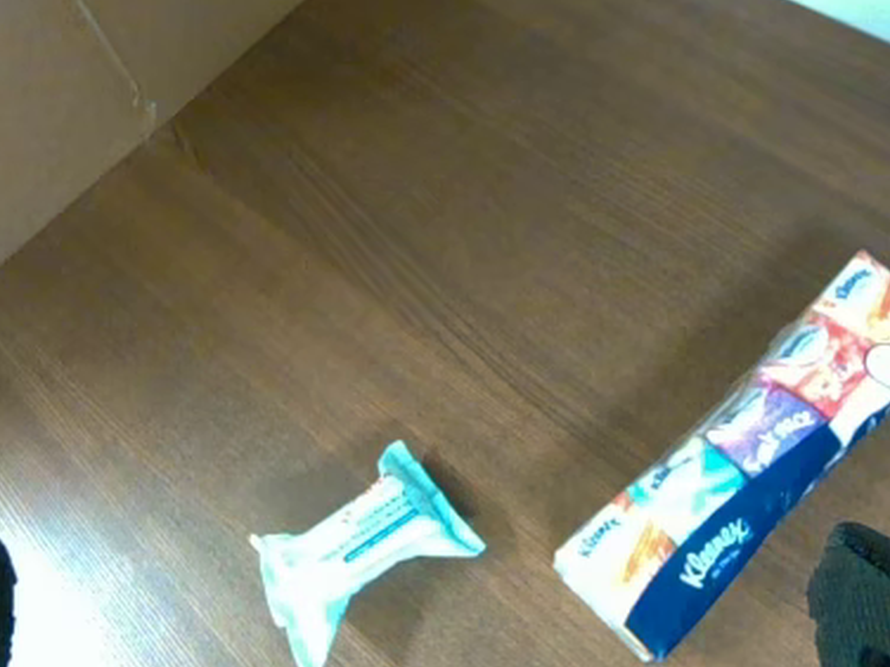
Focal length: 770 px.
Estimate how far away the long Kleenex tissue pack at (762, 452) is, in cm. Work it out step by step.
Real size ≈ 6.2 cm
Endpoints: (718, 408), (803, 493)
Size in pixels = √((803 − 718)² + (493 − 408)²) = 120 px
Depth = focal length × real size / size in pixels = 770 × 6.2 / 120 = 39.8 cm
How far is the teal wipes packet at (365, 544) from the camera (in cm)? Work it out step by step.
Real size ≈ 11.5 cm
Endpoints: (272, 612), (438, 491)
Size in pixels = √((438 − 272)² + (612 − 491)²) = 205 px
Depth = focal length × real size / size in pixels = 770 × 11.5 / 205 = 43.2 cm
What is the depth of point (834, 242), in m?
0.54
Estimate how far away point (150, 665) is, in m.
0.46
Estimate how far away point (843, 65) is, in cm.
60.4
